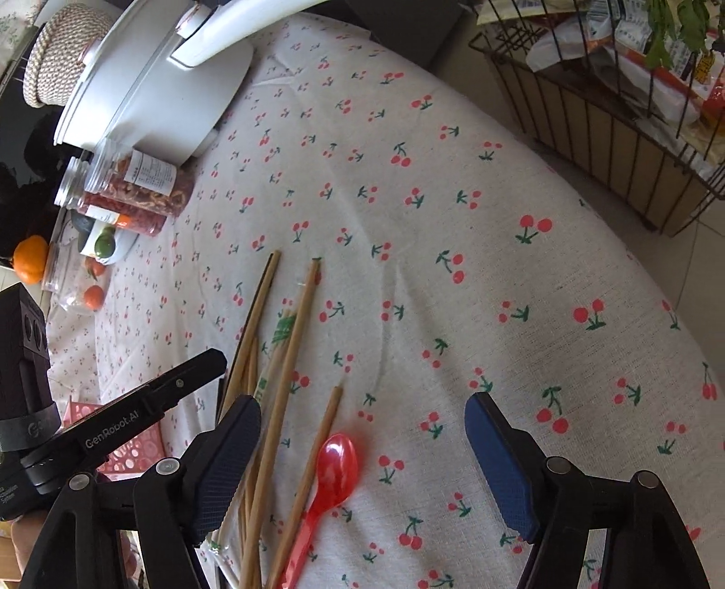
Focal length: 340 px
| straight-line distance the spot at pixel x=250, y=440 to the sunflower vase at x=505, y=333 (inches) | Not found |
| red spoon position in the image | x=333, y=471 |
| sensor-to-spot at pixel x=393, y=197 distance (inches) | 7 |
